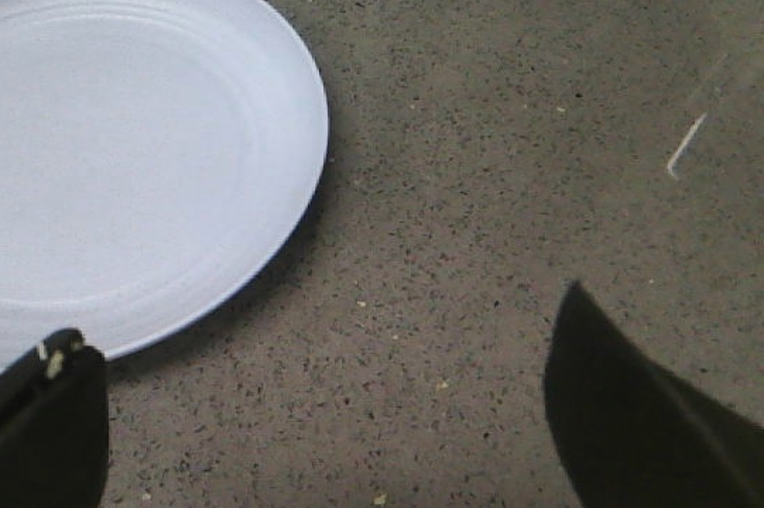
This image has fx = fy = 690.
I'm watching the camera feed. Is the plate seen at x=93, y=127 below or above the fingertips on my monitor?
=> above
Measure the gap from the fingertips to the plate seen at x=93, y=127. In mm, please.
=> approx. 241 millimetres
